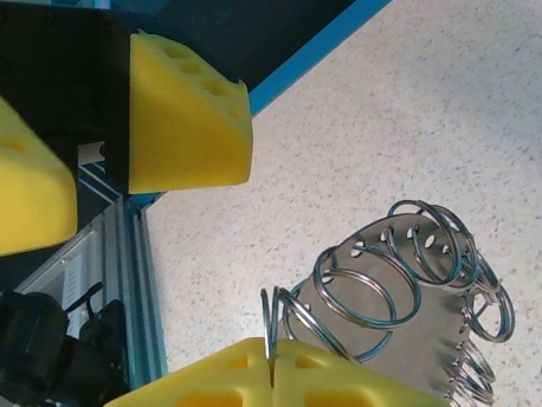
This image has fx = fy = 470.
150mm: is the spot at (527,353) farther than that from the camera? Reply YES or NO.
YES
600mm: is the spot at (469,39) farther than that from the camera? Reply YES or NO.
NO
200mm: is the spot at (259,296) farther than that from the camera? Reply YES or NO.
YES
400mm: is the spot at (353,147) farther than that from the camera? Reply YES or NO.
YES
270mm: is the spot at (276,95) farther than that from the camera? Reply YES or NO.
YES
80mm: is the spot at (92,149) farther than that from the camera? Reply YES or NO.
YES
